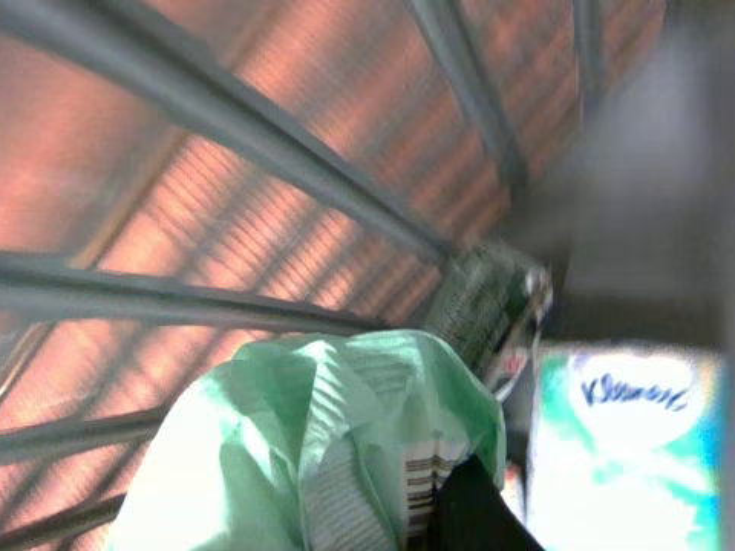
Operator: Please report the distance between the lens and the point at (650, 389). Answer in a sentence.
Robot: As far as I can tell, the point at (650, 389) is 5.7 in from the camera.
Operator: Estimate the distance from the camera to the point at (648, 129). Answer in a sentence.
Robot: The camera is separated from the point at (648, 129) by 7.0 in.
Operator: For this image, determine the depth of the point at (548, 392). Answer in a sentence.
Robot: The estimated depth of the point at (548, 392) from the camera is 6.0 in.
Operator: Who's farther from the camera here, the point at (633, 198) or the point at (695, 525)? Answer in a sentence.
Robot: Of the point at (633, 198) and the point at (695, 525), the one sitting further away is the point at (633, 198).
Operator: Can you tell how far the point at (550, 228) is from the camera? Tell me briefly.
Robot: The depth of the point at (550, 228) is 7.2 in.
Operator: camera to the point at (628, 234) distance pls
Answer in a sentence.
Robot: Along the camera's viewing axis, the point at (628, 234) is 7.0 in out.
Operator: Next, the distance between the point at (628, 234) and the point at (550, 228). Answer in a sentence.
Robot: Measured point to point, the point at (628, 234) and the point at (550, 228) are 1.0 in apart.
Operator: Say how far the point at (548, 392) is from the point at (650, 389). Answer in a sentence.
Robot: The 3D distance between the point at (548, 392) and the point at (650, 389) comes to 1.1 in.
